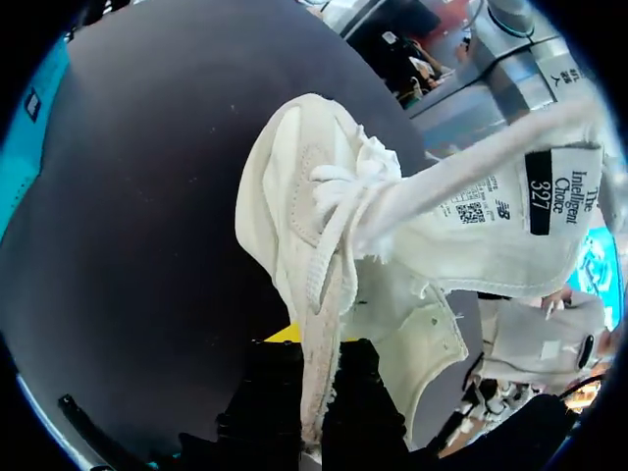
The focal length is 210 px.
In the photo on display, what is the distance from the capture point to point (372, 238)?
73 mm

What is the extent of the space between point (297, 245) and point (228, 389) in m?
0.19

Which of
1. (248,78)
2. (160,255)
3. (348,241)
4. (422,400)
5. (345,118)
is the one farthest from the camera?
(422,400)

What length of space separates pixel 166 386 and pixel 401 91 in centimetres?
220.8

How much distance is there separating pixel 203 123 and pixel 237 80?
0.09 m

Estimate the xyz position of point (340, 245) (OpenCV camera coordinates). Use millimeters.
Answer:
(10, 2, 74)

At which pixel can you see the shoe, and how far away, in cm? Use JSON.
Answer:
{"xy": [314, 226], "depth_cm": 8.4}

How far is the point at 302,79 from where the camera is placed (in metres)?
0.25

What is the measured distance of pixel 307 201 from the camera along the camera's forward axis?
90 millimetres

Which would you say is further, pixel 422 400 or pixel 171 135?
pixel 422 400

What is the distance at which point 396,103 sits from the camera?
346 millimetres

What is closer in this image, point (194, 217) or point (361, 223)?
point (361, 223)

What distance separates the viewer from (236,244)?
19.0 centimetres

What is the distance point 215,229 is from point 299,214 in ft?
0.41

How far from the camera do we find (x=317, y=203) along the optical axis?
0.278 feet

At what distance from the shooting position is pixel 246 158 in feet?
0.67

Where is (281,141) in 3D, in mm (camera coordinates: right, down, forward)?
(-17, -55, 105)

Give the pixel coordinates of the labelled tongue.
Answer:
[500,221]

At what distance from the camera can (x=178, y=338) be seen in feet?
0.50
